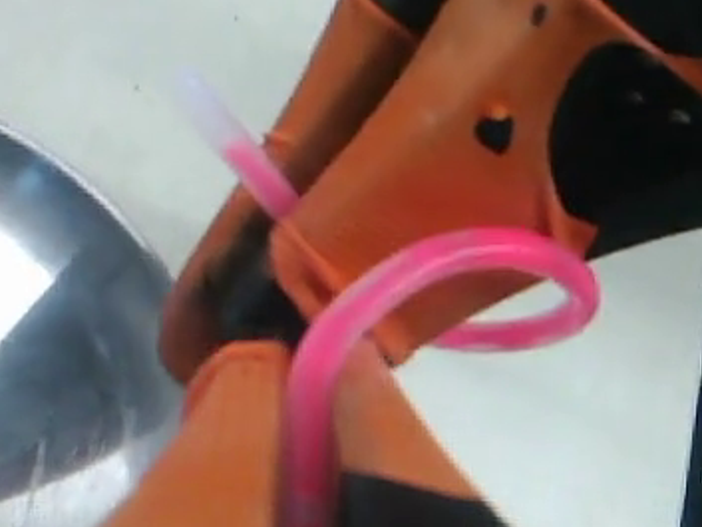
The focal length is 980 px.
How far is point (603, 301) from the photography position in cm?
37.3

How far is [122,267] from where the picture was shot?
298 mm

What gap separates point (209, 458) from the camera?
0.09 m

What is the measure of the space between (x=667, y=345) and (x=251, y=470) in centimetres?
31.7

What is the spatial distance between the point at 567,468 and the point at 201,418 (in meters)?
0.27

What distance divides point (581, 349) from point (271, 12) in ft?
0.54

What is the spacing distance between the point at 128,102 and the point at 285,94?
0.188ft

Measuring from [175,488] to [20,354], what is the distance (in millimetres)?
222

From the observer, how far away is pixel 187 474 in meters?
0.08

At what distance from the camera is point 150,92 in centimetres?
32.8

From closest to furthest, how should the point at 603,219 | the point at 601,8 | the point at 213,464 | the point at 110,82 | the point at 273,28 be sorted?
the point at 213,464 → the point at 601,8 → the point at 603,219 → the point at 110,82 → the point at 273,28

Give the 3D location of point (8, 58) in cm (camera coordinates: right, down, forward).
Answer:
(-11.3, -6.7, 31.3)

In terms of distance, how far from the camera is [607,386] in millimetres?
362

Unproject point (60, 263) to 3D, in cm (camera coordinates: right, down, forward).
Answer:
(-8.8, 0.0, 29.6)

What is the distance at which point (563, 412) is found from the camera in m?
0.35

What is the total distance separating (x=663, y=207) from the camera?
144mm

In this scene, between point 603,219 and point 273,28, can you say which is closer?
point 603,219

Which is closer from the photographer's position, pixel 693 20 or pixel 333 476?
pixel 333 476

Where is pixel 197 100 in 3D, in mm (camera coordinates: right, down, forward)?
(-53, -56, 334)

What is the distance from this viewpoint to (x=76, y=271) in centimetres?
29.7

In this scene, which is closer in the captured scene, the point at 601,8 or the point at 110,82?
the point at 601,8

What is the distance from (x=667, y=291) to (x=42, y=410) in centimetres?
23.2

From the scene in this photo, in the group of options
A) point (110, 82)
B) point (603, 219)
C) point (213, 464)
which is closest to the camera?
point (213, 464)
